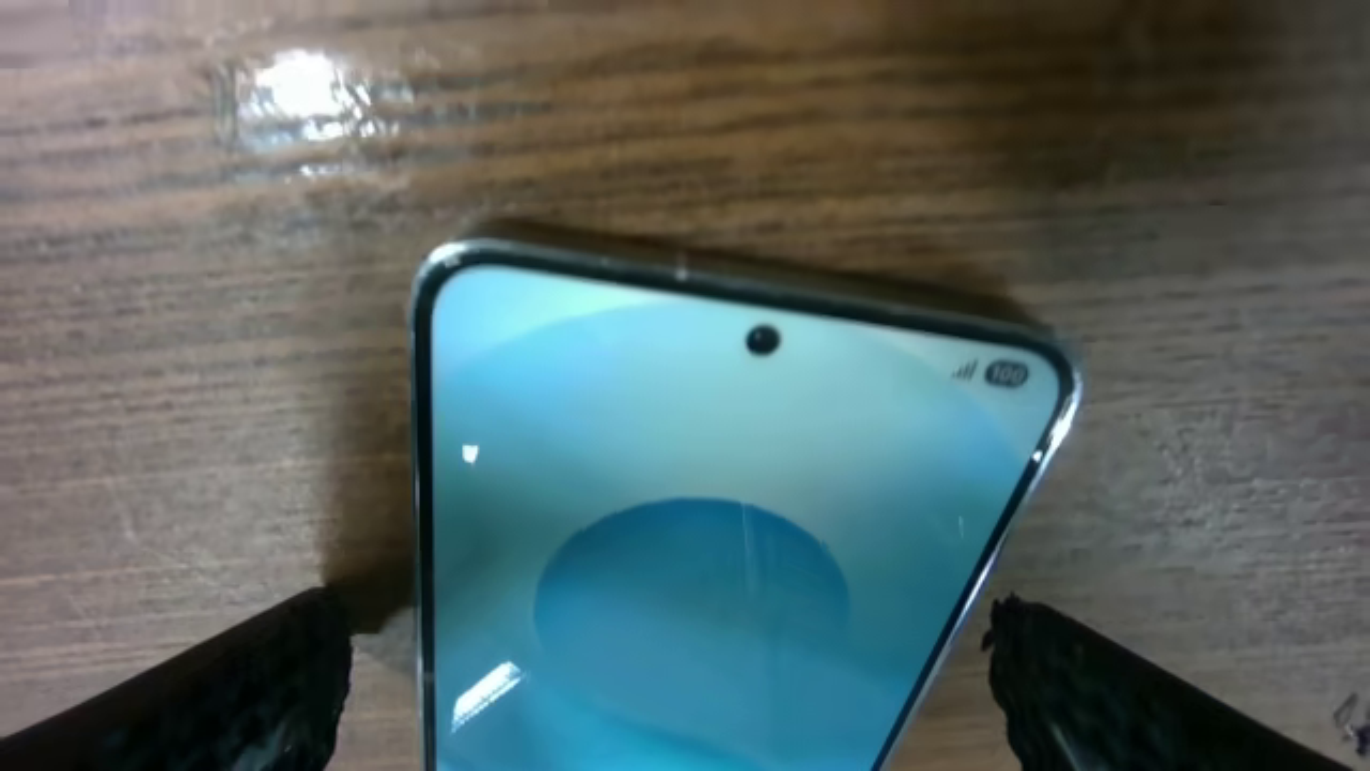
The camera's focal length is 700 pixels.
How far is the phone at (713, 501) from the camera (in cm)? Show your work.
Actual size ≈ 7.2 cm
Edge pixels: (416, 501), (1020, 501)
Size in pixels = 1020 - 416 = 604 px
Distance = focal length · actual size / size in pixels = 700 · 7.2 / 604 = 8.3 cm
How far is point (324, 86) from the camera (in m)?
0.065
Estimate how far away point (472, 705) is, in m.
0.099
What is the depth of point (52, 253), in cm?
7.2
